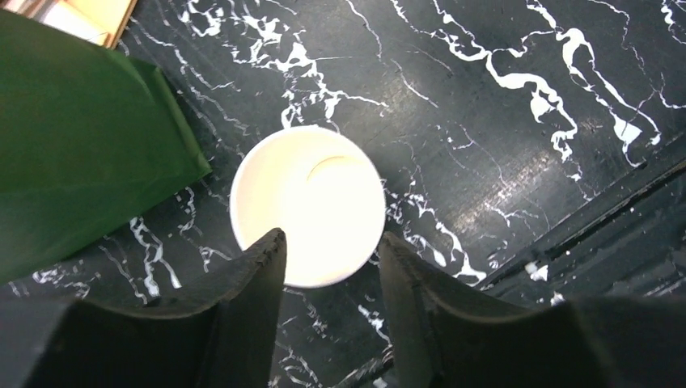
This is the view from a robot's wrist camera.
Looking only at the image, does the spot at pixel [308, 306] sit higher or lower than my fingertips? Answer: lower
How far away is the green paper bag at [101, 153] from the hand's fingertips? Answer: around 15.4 centimetres
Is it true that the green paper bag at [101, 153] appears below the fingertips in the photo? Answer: no
